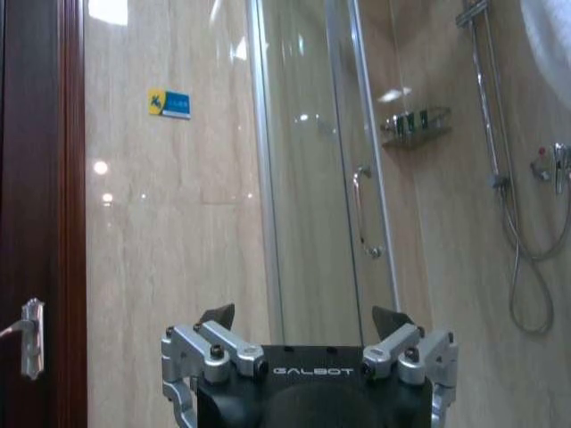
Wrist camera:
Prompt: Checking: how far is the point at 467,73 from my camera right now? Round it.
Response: Approximately 126 centimeters.

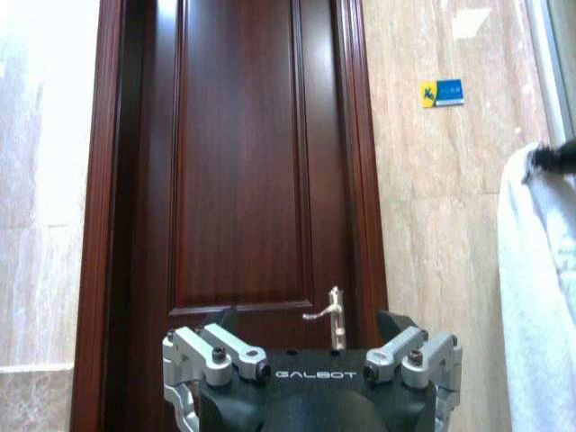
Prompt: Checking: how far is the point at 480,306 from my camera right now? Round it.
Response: Approximately 77 centimeters.

